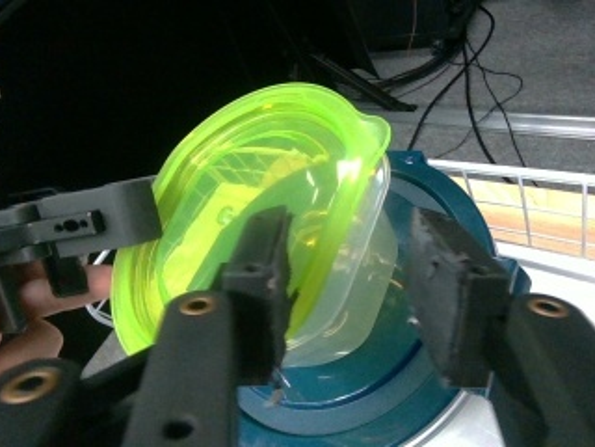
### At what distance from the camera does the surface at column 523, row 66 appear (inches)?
53.4 inches, roughly.

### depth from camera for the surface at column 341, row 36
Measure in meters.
Estimated at 1.335 meters.

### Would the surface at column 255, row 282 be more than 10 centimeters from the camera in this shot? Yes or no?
no

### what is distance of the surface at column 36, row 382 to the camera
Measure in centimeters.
Estimated at 5.7 centimeters.

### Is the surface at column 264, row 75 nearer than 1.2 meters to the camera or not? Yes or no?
no

